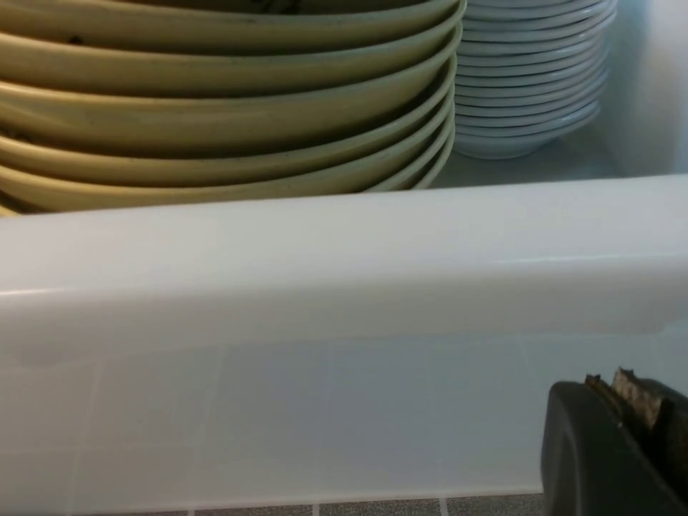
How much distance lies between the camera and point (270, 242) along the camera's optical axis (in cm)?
12.5

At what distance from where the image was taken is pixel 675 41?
335 mm

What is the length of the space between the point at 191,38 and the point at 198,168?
37 mm

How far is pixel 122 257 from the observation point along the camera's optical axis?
127 millimetres

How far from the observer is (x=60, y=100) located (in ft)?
0.58

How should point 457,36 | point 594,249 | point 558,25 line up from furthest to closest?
point 558,25 > point 457,36 > point 594,249

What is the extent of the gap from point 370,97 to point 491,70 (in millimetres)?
174

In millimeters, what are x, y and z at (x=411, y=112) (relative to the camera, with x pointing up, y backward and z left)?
(50, -223, -23)

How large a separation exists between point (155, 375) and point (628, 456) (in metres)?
0.10

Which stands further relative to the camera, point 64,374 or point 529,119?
point 529,119

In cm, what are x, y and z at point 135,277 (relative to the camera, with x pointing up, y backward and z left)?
(-0.4, -12.4, 4.0)

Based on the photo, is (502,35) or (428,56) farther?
(502,35)

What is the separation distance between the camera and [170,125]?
0.18 m

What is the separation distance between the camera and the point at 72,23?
169 mm

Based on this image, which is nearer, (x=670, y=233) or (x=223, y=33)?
(x=670, y=233)

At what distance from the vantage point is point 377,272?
117 mm

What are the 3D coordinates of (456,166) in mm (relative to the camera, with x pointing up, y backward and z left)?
(57, -404, -70)

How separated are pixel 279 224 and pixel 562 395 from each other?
0.202 feet

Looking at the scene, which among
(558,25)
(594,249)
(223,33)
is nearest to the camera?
(594,249)

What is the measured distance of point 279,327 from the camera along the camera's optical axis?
130 mm

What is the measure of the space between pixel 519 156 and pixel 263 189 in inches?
9.71

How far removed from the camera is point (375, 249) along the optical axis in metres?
0.12

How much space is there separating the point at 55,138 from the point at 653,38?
31.6 cm
